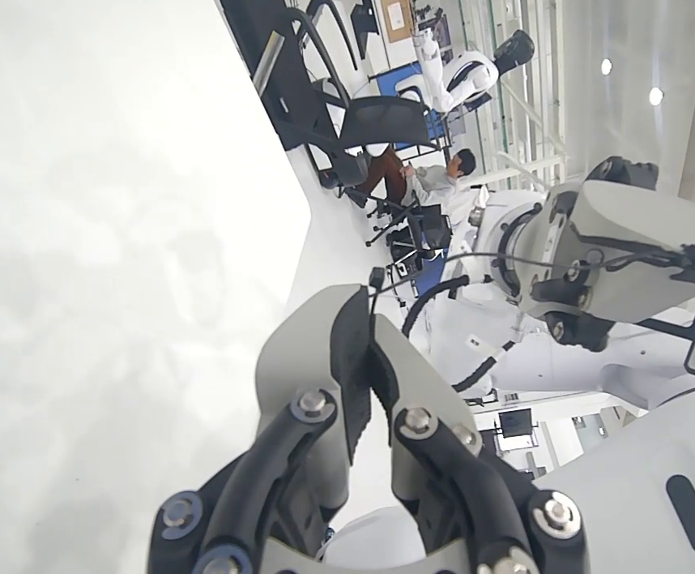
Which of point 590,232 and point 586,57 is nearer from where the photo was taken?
point 590,232

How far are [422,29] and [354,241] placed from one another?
1839 mm

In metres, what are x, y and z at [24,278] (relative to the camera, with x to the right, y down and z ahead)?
(-0.187, -0.005, 0.226)

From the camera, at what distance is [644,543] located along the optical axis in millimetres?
304

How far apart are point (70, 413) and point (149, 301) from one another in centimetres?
10.6

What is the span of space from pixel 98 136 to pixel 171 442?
24.0 cm

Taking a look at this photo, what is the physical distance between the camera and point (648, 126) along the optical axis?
5.106 meters

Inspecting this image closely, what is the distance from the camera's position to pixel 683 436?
337mm

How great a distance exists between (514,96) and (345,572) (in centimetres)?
685.7

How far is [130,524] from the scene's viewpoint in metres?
0.241

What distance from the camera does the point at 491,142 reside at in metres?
6.294

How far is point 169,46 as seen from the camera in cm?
41.9

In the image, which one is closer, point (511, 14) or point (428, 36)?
point (428, 36)

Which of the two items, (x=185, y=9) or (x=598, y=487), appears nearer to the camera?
(x=598, y=487)

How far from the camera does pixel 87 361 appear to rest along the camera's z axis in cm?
25.0

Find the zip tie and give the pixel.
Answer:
(373,305)

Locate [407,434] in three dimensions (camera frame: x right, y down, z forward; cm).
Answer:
(1.3, 3.1, 7.9)

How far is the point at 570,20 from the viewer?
4990 millimetres
